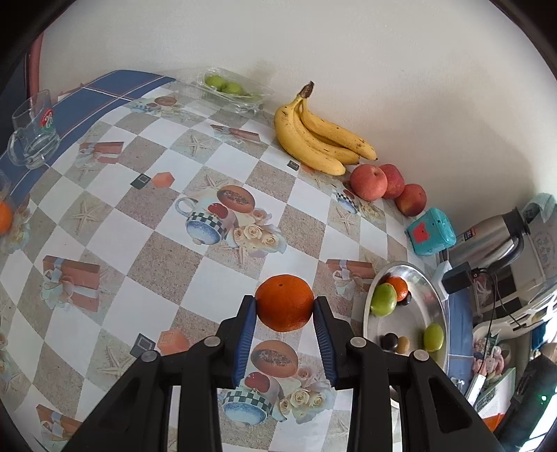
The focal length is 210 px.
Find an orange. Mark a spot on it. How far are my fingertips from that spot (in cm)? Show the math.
Where the fingertips would meet: pixel (281, 300), depth: about 13.1 cm
Orange: pixel (284, 303), depth: about 11.6 cm
Ahead = object depth - fingertip depth = 11.6 - 13.1 = -1.5 cm
Right of the fingertips: about 0.2 cm
Down from the fingertips: about -0.2 cm
Total distance = sqrt(ahead^2 + right^2 + down^2) = sqrt((-1.5)^2 + 0.2^2 + (-0.2)^2) = 1.5 cm
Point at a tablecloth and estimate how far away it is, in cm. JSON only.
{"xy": [104, 223], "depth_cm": 18.6}
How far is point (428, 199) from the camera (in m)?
0.493
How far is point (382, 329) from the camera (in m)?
0.274
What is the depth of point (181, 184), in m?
0.252
